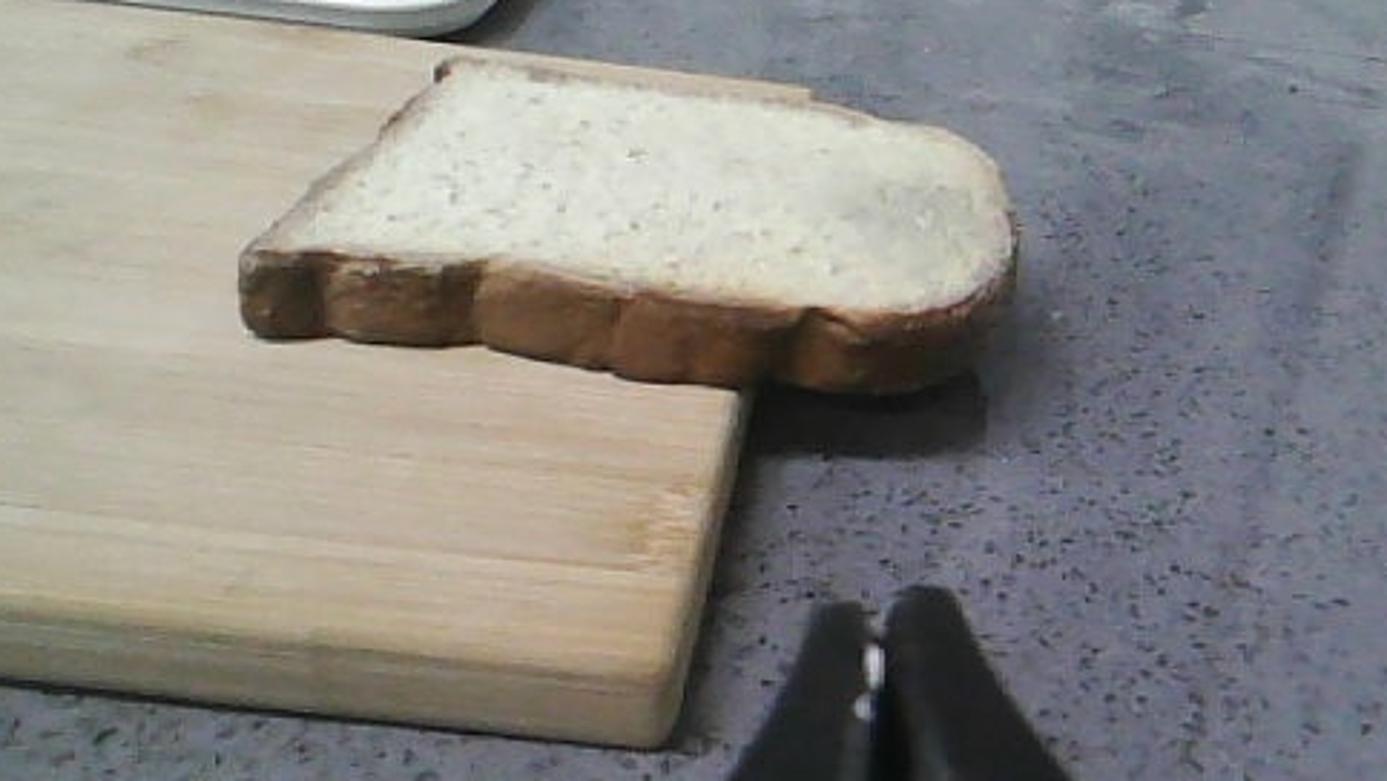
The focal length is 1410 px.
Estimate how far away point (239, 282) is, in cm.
25.3
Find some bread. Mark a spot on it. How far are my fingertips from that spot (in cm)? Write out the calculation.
Where the fingertips would meet: pixel (905, 705), depth ≈ 11.7 cm
Bread: pixel (644, 234), depth ≈ 27.4 cm
Ahead = object depth - fingertip depth = 27.4 - 11.7 = 15.7 cm
Right of the fingertips ≈ -4.7 cm
Down from the fingertips ≈ -4.8 cm
Straight-line distance = √(ahead² + right² + down²) = √(15.7² + (-4.7)² + (-4.8)²) = 17.1 cm
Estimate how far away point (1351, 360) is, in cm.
32.5
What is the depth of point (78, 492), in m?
0.215
